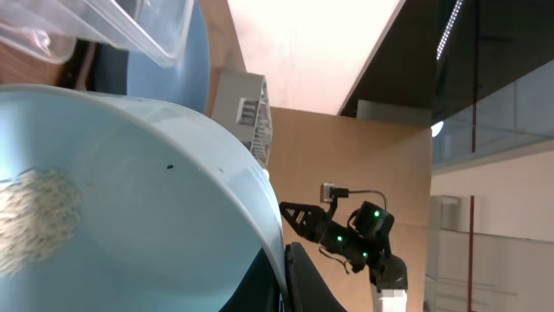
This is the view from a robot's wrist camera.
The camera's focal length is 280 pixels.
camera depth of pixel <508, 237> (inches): 88
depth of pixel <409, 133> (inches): 47
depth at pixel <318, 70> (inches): 35
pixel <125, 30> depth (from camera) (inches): 6
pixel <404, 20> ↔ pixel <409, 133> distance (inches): 23
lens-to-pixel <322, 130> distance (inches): 47
